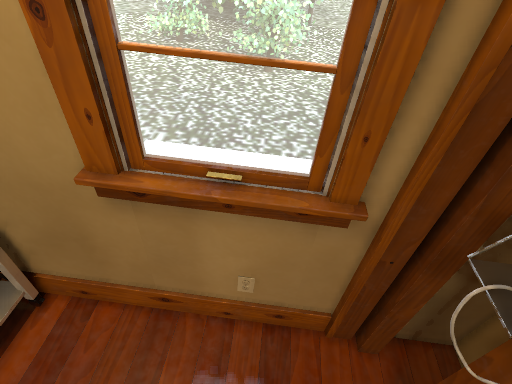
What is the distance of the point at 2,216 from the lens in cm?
108.2

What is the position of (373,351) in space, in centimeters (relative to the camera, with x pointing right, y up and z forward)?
(53.3, -72.3, 131.1)

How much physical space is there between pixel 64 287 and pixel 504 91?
1733 mm

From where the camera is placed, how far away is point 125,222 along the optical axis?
1029 mm

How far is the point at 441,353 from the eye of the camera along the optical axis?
135.3 centimetres

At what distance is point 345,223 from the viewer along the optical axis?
0.89 m

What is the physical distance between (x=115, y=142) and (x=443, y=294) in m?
1.27

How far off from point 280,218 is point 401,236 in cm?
36.7

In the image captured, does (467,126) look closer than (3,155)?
Yes

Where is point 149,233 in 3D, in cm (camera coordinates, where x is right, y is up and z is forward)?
(-38.9, -15.2, 105.7)

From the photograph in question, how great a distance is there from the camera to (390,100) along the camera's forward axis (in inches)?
24.61

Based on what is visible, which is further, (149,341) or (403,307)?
(149,341)

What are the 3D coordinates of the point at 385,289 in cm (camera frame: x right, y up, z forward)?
(47.6, -35.9, 106.4)

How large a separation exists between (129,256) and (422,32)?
3.862ft

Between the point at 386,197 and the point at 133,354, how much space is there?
121.4 centimetres

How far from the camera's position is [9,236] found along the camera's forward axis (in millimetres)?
1166

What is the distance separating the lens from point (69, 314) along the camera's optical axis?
4.459 feet

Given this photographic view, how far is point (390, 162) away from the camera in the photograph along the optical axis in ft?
2.46

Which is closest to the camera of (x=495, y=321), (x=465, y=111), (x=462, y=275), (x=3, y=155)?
(x=465, y=111)

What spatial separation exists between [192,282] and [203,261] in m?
0.18

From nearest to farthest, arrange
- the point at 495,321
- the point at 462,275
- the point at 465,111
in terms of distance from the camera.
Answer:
1. the point at 465,111
2. the point at 462,275
3. the point at 495,321

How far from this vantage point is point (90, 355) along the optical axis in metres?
1.24

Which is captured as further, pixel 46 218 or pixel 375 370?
pixel 375 370
